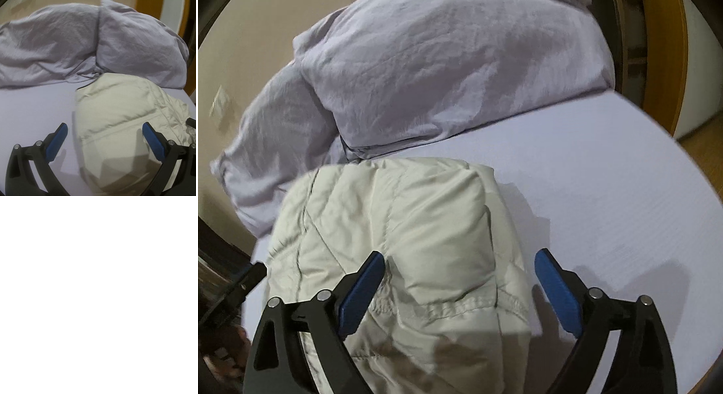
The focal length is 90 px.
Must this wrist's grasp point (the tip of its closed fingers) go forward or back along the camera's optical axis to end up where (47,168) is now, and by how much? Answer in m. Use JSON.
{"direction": "back", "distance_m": 0.088}

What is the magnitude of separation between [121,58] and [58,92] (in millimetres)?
256

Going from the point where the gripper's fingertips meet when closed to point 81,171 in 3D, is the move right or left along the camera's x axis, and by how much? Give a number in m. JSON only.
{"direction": "left", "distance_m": 0.044}

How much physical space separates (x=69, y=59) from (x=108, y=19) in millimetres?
213

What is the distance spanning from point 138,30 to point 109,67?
0.192 metres

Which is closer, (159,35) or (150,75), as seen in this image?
(159,35)

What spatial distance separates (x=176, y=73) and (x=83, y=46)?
1.398ft

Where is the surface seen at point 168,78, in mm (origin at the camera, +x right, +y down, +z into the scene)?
(320, -89, 335)

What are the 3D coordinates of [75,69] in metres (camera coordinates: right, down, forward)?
(-0.089, -0.113, 0.352)

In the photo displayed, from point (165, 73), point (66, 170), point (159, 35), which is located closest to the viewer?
point (66, 170)

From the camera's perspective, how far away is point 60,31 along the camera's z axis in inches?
9.57

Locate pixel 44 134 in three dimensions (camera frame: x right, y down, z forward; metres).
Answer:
(-0.125, 0.083, 0.180)

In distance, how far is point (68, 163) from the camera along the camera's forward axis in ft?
0.442

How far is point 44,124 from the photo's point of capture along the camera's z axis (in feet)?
0.653

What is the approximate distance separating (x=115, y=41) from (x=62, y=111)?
0.295 m

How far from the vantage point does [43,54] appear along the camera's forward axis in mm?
279

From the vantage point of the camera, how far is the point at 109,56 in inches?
13.16

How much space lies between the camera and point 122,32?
0.265 meters

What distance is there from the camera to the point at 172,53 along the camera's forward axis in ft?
0.837

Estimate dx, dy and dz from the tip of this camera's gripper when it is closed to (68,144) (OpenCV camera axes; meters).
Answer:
(-0.071, 0.056, 0.035)

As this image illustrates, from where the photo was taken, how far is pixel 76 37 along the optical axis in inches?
10.99

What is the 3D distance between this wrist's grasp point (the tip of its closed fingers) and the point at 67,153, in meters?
0.101

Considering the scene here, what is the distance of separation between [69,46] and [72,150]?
32.0 centimetres

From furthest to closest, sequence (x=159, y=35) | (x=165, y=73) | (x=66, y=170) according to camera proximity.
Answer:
(x=165, y=73)
(x=159, y=35)
(x=66, y=170)

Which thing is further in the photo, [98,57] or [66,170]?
[98,57]

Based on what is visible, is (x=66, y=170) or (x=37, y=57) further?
(x=37, y=57)

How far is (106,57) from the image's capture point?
340mm
